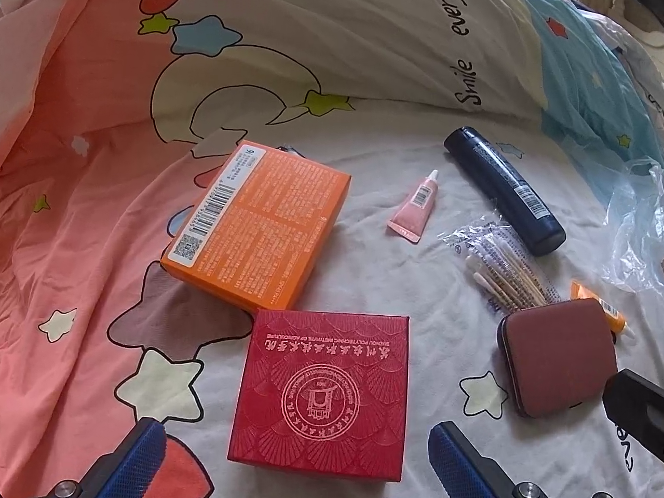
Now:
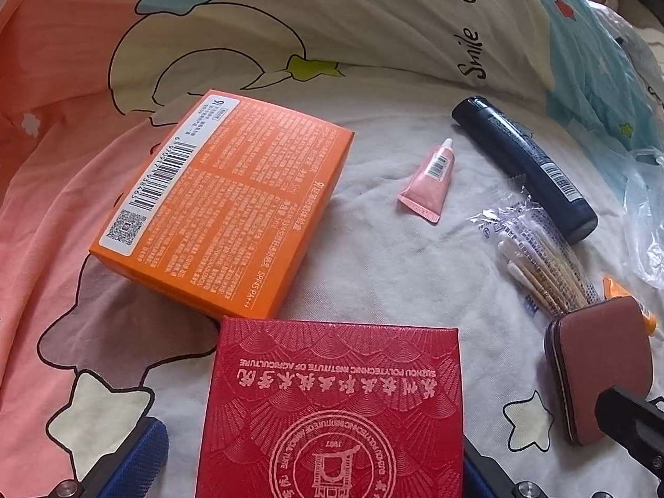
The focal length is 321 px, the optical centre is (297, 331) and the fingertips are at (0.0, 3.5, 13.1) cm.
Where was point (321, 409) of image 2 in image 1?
[315, 363]
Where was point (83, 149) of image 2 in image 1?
[134, 174]
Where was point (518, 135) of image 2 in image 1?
[499, 162]
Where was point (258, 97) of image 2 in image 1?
[280, 143]
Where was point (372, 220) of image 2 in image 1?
[366, 242]
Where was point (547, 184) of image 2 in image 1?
[519, 204]
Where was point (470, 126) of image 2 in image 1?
[458, 155]
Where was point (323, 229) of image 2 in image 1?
[329, 249]
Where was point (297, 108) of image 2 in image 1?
[309, 153]
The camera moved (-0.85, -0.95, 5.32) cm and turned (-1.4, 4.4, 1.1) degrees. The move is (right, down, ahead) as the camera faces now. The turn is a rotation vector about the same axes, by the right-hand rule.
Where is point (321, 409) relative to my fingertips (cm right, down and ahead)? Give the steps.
Match in image 1: (315, 363)
Lens distortion: small
With the camera's turn undone = (315, 363) rotated by (1.4, -4.4, -1.1) degrees = (291, 355)
Parallax in y = 355 - 409 = -54 px
Pixels from centre = 355 - 331 = 24 px
Depth = (focal length * move down - pixels from centre * move ahead) / parallax = (321 * (-0.95) - 24 * 5.32) / (-54) = (-304.95 - 127.68) / (-54) = -432.63 / (-54) = 8.0 cm
Right of the camera = (x - centre x) * depth / focal length = (321 - 297) * 8.0 / 321 = 0.6 cm
Down from the camera = (y - centre y) * depth / focal length = (409 - 331) * 8.0 / 321 = 1.9 cm
Offset = (right, down, depth) - fingertips = (0.6, 1.9, 8.0) - (0.0, 3.5, 13.1) = (0.6, -1.6, -5.1) cm
Between the fingers? no
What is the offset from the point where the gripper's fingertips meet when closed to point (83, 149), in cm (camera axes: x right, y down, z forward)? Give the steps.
Match in image 1: (134, 174)
Lens distortion: too large to triangulate
Estimated depth ≈ 18.2 cm
Right of the camera ≈ -17.0 cm
Down from the camera ≈ -14.5 cm
Offset = (right, down, depth) - fingertips = (-17.0, -14.5, 18.2) - (0.0, 3.5, 13.1) = (-17.0, -18.0, 5.1) cm
Between the fingers? no
